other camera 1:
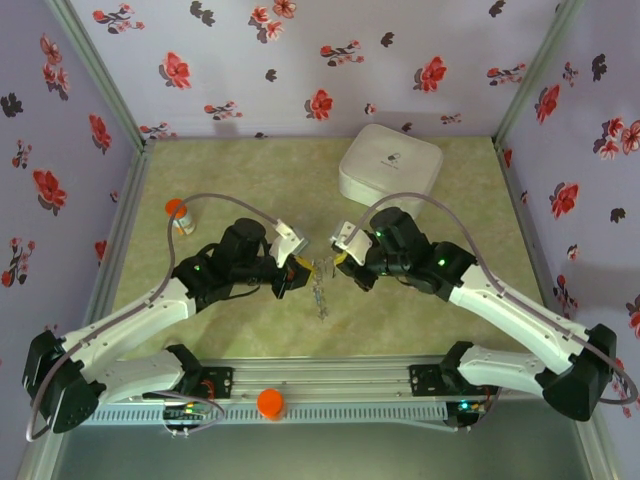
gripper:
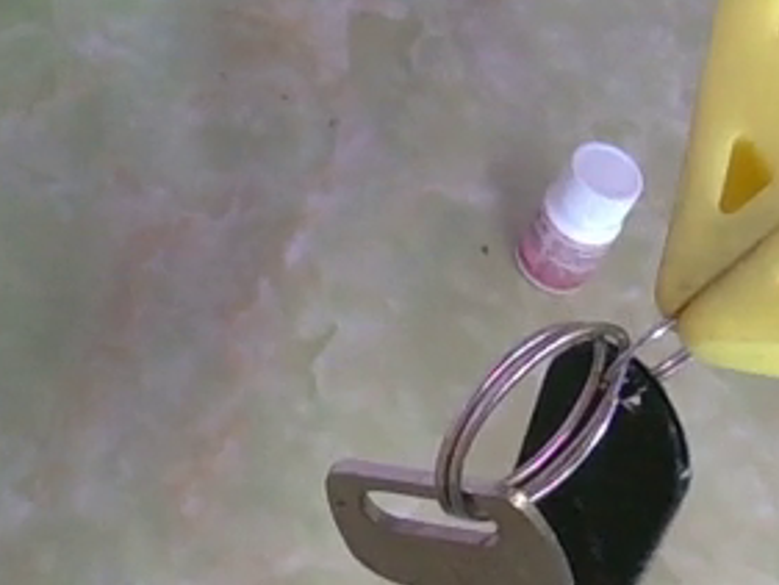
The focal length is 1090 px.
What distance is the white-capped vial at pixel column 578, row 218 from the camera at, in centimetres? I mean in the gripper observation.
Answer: Along the camera's viewing axis, the white-capped vial at pixel column 578, row 218 is 35.9 cm out.
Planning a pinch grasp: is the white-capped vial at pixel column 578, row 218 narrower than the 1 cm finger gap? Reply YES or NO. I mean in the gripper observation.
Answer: NO
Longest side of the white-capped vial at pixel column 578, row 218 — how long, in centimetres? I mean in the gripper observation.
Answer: The true length of the white-capped vial at pixel column 578, row 218, not its pixel size, is 5.5 cm.
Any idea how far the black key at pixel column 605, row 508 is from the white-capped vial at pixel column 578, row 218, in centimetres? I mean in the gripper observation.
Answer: Between the black key at pixel column 605, row 508 and the white-capped vial at pixel column 578, row 218, the distance is 26.6 cm.
